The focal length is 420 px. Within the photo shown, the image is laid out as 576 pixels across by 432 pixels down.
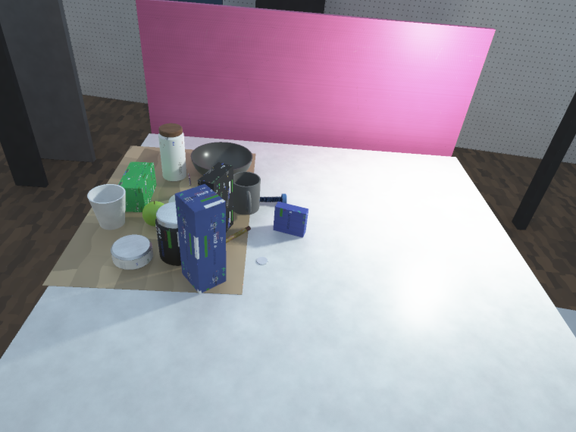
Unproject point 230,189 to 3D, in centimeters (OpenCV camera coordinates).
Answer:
(-13.3, -6.2, 96.9)

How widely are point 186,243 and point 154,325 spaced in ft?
0.534

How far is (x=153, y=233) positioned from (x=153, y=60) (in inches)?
25.65

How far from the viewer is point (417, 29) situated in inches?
50.22

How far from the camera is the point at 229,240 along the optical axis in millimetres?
983

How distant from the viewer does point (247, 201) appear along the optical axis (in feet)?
3.353

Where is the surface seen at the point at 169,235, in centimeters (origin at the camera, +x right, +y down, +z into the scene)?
(-24.3, 4.0, 85.1)

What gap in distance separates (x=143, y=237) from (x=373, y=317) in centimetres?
52.1

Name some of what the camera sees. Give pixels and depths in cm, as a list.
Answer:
- can (132, 252): 88.1 cm
- bolt (274, 198): 112.0 cm
- bowl (221, 154): 127.6 cm
- cup (108, 211): 94.8 cm

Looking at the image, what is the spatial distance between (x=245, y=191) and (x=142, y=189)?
0.819 ft

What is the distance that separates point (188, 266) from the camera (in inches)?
33.23

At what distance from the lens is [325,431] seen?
643mm

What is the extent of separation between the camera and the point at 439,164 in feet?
4.610

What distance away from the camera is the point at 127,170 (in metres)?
1.073

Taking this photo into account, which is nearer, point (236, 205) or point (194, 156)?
point (236, 205)

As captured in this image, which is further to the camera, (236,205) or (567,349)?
(236,205)

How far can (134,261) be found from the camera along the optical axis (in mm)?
872

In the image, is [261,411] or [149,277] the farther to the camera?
[149,277]
